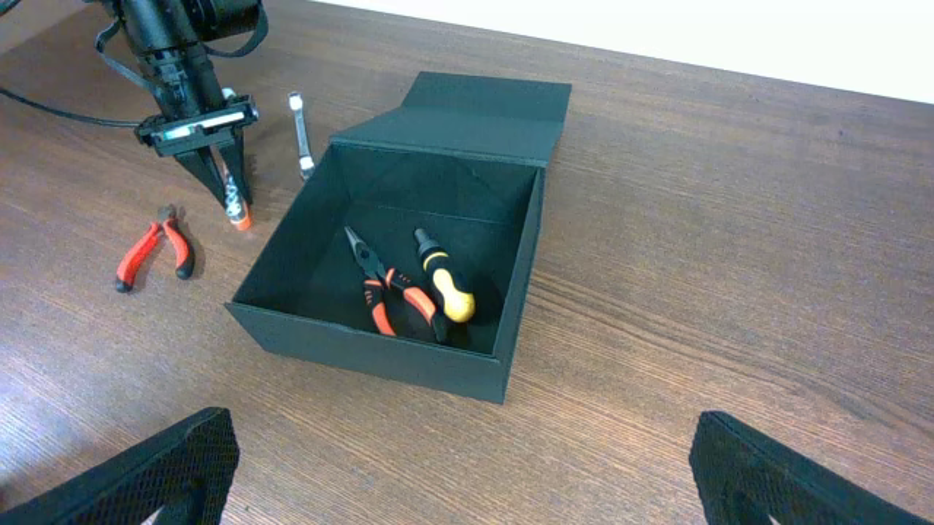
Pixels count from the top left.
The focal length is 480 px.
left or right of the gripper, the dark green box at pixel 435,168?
left
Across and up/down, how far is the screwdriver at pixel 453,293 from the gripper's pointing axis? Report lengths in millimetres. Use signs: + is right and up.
[-10, -115]
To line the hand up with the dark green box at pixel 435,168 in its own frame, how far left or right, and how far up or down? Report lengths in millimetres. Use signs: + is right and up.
[-27, -31]
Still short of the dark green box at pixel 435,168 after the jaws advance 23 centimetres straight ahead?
yes
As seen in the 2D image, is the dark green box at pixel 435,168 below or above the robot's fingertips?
above
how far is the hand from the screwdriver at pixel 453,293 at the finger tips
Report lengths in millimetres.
294
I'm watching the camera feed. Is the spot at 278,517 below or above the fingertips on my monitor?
below
